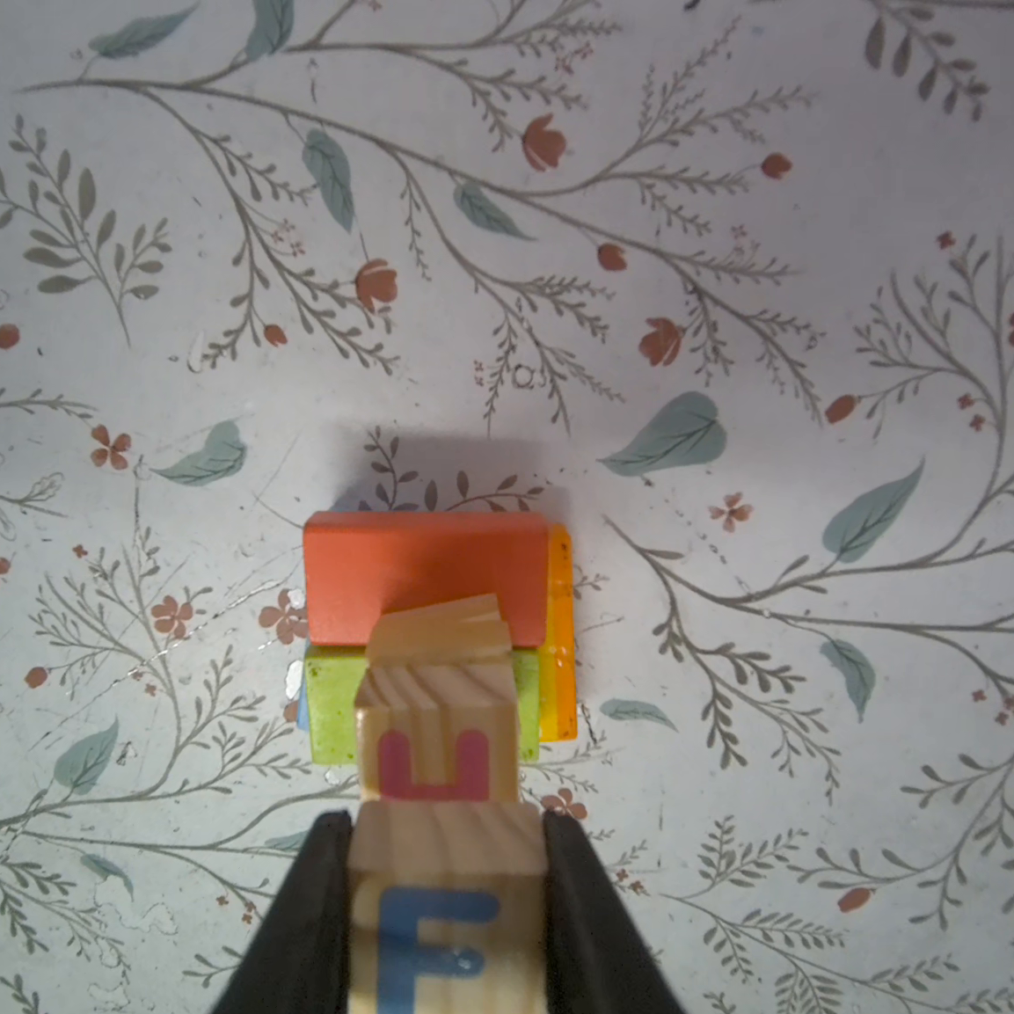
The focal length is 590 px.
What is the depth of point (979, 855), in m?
0.190
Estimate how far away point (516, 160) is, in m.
0.150
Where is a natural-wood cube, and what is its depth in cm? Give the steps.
Location: (434, 712)
Edge pixels: (357, 732), (518, 727)
Size in the image = √((518 − 357)² + (732 − 727)²) = 161 px
Actual size ≈ 2.9 cm
Depth = focal length × actual size ÷ size in the image = 590 × 2.9 ÷ 161 = 10.6 cm
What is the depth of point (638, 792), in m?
0.189
